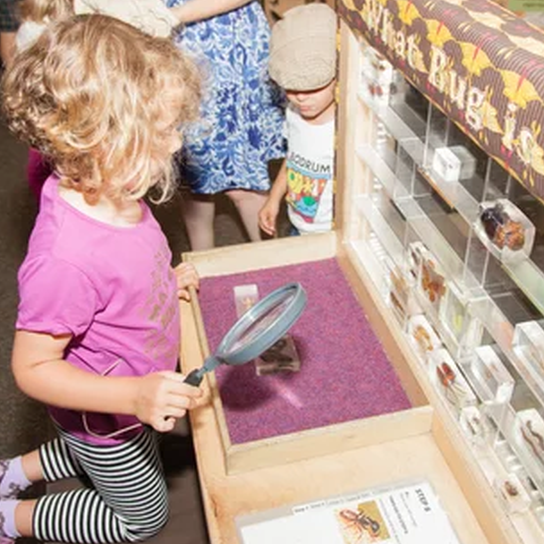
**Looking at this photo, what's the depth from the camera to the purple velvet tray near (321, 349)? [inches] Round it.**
about 60 inches

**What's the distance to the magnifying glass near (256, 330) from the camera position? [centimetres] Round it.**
about 131 centimetres

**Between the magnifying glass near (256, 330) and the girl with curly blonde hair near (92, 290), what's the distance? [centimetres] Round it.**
about 25 centimetres

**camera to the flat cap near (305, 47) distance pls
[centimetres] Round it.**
about 177 centimetres

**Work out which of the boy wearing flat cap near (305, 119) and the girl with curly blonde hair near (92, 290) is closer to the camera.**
the girl with curly blonde hair

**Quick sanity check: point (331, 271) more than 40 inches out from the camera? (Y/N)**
Y

